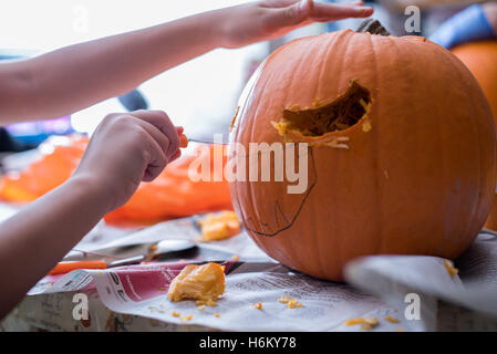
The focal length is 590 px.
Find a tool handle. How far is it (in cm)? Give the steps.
Location: (76, 266)
Edges: (50, 271), (106, 263)
Size in the image = sqrt((106 - 50)^2 + (271 - 263)^2) = 57 px
Real size: about 6.0 cm
Distance = focal length * real size / size in the image = 590 * 6.0 / 57 = 62.1 cm
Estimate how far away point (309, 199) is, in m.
0.536
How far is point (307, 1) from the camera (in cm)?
66.9
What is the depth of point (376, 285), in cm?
38.8
